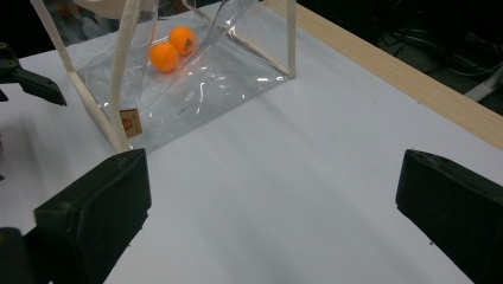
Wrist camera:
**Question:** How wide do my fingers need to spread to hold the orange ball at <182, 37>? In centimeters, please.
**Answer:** The orange ball at <182, 37> is roughly 3.8 cm across.

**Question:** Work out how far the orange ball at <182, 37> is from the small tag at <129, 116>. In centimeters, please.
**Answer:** The orange ball at <182, 37> and the small tag at <129, 116> are 18.1 cm apart.

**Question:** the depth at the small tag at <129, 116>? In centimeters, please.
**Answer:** The distance from the camera to the small tag at <129, 116> is 26.0 cm.

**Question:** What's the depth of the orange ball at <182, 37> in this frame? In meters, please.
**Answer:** The distance from the camera to the orange ball at <182, 37> is 0.383 m.

